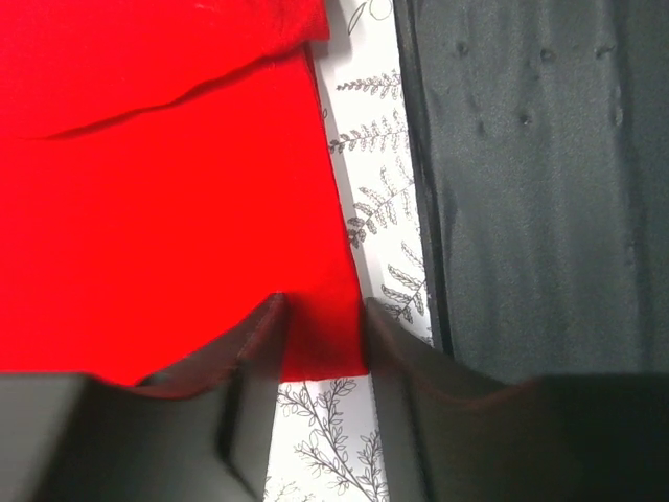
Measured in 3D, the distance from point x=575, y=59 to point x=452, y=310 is 93 millimeters.
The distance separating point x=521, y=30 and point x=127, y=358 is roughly 188 millimeters.
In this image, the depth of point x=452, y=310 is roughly 148 millimeters.
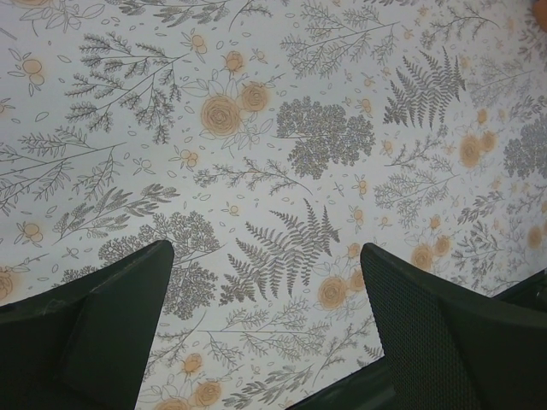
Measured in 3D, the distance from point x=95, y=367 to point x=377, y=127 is 391 millimeters.
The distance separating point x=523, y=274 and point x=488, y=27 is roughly 392 millimeters.
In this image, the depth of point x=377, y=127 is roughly 404 millimeters.
